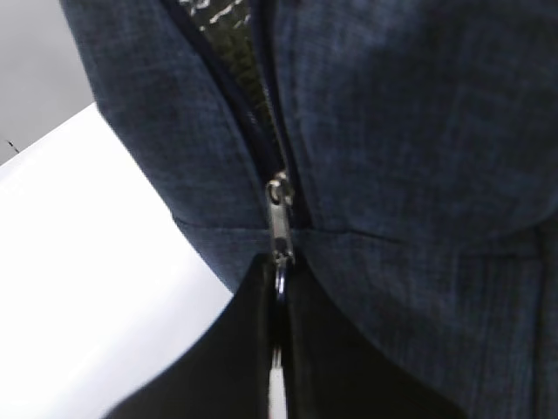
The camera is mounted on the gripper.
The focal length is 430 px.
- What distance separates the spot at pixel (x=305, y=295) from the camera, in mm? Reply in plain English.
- The spot at pixel (x=305, y=295) sits about 93 millimeters away.
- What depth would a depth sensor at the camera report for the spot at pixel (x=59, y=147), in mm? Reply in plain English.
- The depth is 548 millimeters.
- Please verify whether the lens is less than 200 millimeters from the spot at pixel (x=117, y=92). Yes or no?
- Yes
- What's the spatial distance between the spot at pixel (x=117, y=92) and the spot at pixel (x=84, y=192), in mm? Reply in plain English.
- approx 351 millimeters
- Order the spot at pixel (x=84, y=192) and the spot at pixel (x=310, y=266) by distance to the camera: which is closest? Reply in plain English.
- The spot at pixel (x=310, y=266) is closest.
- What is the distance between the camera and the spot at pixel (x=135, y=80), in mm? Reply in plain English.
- About 98 millimeters.
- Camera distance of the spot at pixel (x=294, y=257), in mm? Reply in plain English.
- Roughly 111 millimeters.
